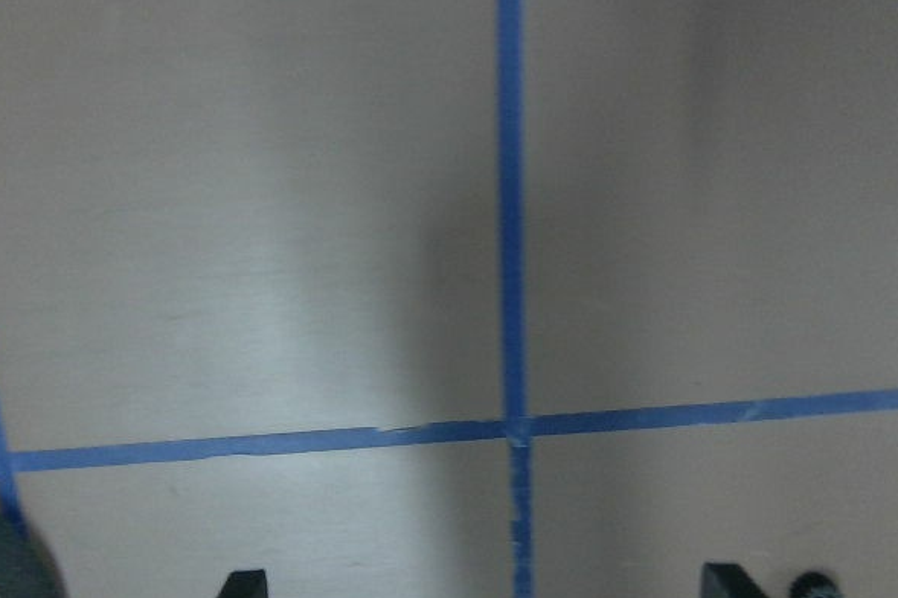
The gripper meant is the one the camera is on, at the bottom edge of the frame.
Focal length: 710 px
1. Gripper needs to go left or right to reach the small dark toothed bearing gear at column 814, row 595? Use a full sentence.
The lateral correction needed for the small dark toothed bearing gear at column 814, row 595 is to the right.
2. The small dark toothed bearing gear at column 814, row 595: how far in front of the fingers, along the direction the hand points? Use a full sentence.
Measured along the approach axis, the fingertips are short of the small dark toothed bearing gear at column 814, row 595 by 163 millimetres.
